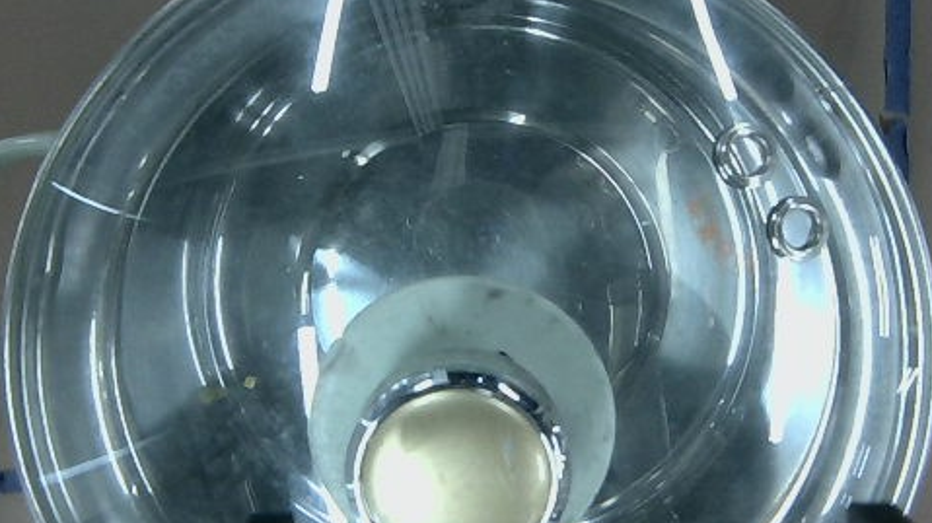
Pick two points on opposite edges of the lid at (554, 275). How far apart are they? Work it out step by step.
Actual size ≈ 23.6 cm
Opposite edges: (11, 283), (927, 270)
Size in pixels = √((927 − 11)² + (283 − 270)²) = 916 px
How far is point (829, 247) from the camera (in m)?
0.24
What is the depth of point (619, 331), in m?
0.31
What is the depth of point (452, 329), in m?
0.19
